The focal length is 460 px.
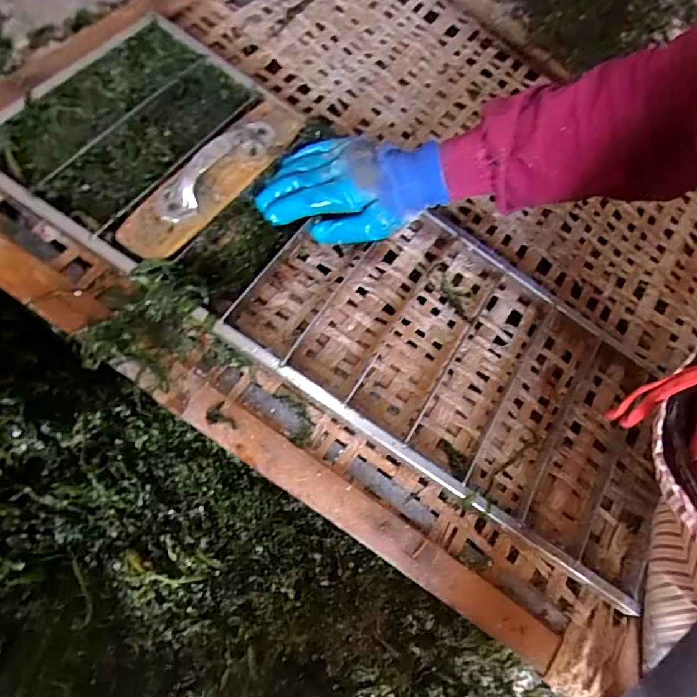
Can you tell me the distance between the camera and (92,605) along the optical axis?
399mm

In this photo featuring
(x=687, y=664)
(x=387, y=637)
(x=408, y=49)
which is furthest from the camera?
(x=408, y=49)

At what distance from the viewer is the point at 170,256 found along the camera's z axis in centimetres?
41.6

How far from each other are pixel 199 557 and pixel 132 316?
226mm

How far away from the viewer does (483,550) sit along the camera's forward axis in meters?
0.39

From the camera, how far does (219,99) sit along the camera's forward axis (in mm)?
504

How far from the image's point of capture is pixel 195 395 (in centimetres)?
38.9

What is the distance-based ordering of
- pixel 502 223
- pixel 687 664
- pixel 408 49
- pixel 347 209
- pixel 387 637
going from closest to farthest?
pixel 687 664 < pixel 387 637 < pixel 347 209 < pixel 502 223 < pixel 408 49

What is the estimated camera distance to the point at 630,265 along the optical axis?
1.820ft

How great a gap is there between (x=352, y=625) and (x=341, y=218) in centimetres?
38.0

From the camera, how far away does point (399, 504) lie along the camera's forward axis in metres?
0.39

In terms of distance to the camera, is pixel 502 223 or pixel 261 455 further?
pixel 502 223

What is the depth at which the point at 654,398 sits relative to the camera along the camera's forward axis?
22.7 cm

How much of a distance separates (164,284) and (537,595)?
42.7 centimetres

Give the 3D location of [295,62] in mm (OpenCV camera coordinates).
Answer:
(-57, -323, 565)

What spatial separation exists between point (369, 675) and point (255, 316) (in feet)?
1.11

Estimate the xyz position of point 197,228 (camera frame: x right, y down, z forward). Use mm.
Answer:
(-131, -103, 428)

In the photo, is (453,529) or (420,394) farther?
(420,394)

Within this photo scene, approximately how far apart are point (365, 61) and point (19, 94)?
35.5 centimetres

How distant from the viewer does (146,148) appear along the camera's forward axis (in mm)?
467

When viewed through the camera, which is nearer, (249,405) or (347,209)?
(249,405)

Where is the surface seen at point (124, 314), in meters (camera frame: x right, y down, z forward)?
(-0.184, -0.026, 0.401)

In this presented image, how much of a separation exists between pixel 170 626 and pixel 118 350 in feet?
0.82
